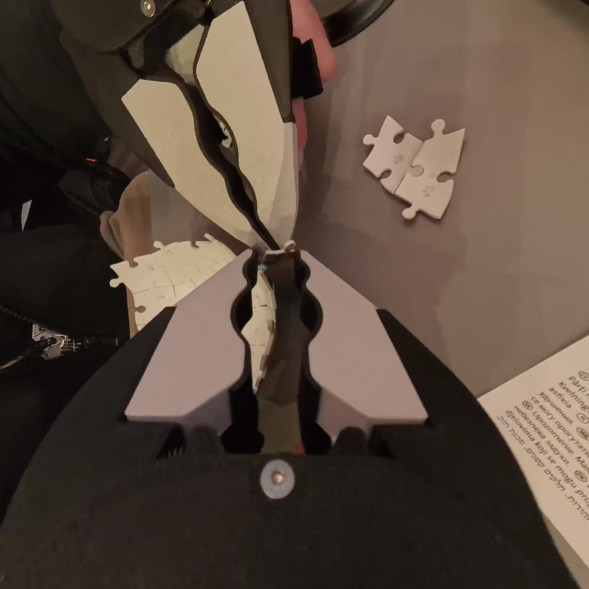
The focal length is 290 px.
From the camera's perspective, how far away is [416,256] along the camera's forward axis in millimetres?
137

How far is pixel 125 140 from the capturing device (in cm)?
12.2

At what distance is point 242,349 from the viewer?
0.080 metres

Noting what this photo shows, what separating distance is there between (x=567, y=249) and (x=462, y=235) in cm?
3.3

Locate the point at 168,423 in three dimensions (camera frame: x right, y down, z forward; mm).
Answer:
(-27, 27, 62)

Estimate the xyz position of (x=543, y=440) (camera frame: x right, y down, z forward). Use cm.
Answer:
(8.2, 4.8, 10.5)

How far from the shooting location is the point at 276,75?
0.333 ft

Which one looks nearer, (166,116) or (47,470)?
(47,470)

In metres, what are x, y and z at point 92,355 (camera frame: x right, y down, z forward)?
(-0.189, 0.056, 0.261)

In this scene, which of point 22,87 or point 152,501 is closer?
point 152,501

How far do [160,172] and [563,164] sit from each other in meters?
0.161

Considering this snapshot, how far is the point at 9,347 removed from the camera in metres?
0.214

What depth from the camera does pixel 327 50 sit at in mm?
135

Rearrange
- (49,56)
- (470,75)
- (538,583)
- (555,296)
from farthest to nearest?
(49,56), (470,75), (555,296), (538,583)

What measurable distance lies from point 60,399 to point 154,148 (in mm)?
229

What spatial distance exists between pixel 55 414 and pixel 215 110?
0.262 m

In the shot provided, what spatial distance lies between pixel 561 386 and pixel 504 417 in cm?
2.0

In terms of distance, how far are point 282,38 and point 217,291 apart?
0.091 metres

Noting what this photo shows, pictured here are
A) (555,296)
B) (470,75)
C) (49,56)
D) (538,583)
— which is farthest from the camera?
(49,56)

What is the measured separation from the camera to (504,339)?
114 mm

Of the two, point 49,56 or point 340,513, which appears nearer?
point 340,513

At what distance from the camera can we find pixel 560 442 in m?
0.102

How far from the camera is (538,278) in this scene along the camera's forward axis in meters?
0.111
